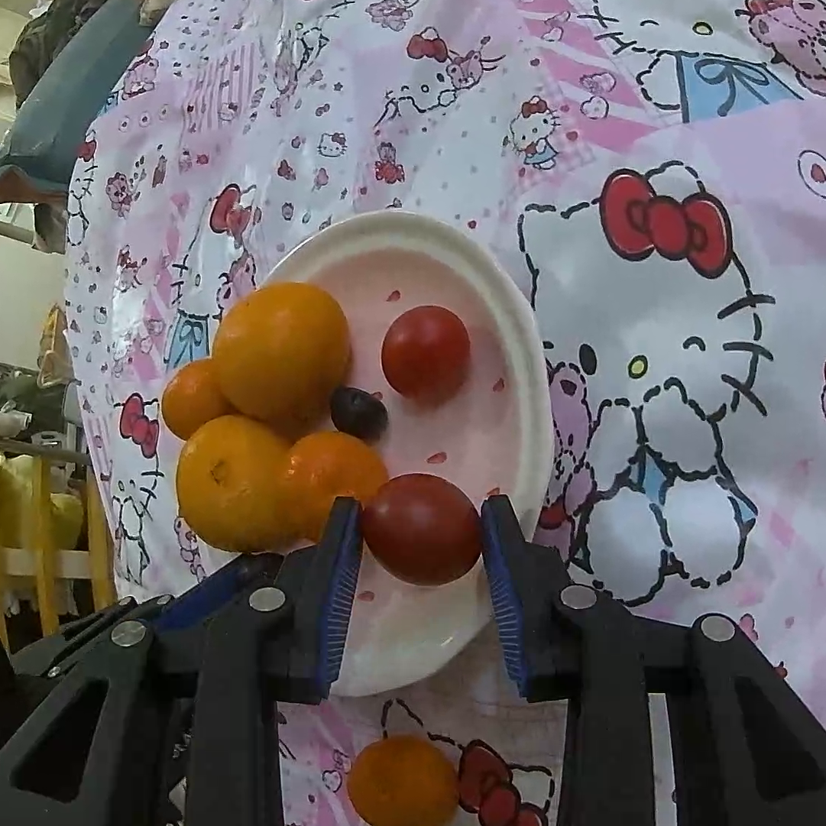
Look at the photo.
To bring the mandarin at (x=228, y=474) to the plate at (x=384, y=263), is the motion to the right or to the left in the image?
Answer:
right
Pretend the robot grabs the pink Hello Kitty cloth at (x=745, y=133) and brings it to the mandarin at (x=228, y=474). Does the gripper carry it left or right in the frame?
Answer:
left
From the camera's view, to reach the red tomato at (x=419, y=526), which way must the pink Hello Kitty cloth at (x=745, y=133) travel horizontally?
Answer:
left
Is the red tomato at (x=419, y=526) thinner than 1 cm across? Write 1 for yes and 0 for no.
Answer:
0
On the screen, to get to the pink Hello Kitty cloth at (x=745, y=133), which vertical direction does the red tomato at (x=419, y=526) need to take?
Answer:
up
Quick one: is the plate at (x=384, y=263) closer to the lens than the pink Hello Kitty cloth at (x=745, y=133), or farther?
Answer:
farther
depth check: moving the mandarin at (x=228, y=474) to the red tomato at (x=419, y=526), does it go closer to the camera or farther from it?
Answer:
closer
can you tell me if the red tomato at (x=419, y=526) is down or up from the plate at (x=384, y=263) in the picture?
Answer:
down
